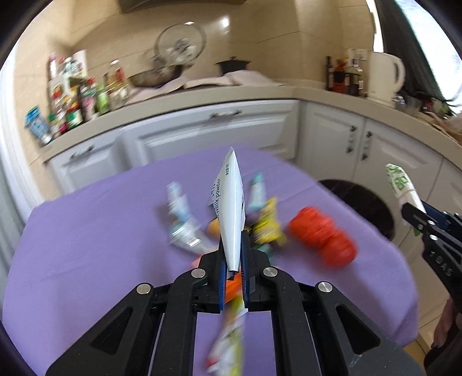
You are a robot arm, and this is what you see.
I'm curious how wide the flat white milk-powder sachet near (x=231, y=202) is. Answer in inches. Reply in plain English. From the image, the width of the flat white milk-powder sachet near (x=231, y=202) is estimated at 0.8 in.
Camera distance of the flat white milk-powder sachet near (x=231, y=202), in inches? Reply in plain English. The flat white milk-powder sachet near (x=231, y=202) sits 4.5 in from the camera.
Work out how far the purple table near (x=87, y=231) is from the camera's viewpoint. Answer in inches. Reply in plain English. Relative to the camera, the purple table near (x=87, y=231) sits at a depth of 9.8 in.
